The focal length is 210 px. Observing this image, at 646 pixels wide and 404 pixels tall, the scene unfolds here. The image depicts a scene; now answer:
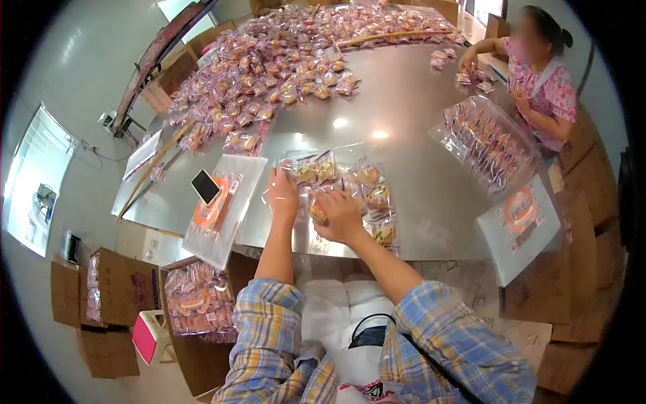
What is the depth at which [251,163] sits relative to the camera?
0.73 meters

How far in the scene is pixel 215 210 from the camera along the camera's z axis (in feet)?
2.18

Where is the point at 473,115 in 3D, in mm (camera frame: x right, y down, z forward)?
(569, -311, 557)

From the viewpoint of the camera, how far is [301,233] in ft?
1.98

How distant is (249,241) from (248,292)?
0.32m

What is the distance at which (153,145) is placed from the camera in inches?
40.56

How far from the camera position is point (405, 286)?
0.34m

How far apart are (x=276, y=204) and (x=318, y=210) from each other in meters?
0.10

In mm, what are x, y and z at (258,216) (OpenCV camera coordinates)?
(-193, 53, 641)

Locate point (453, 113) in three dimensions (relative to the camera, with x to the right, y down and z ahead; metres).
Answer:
(0.476, -0.307, 0.575)

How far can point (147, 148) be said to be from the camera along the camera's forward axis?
103.0cm

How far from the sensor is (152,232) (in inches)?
57.33

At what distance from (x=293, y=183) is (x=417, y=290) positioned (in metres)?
0.38

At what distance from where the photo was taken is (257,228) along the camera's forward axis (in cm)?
63.2

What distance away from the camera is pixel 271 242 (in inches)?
16.90
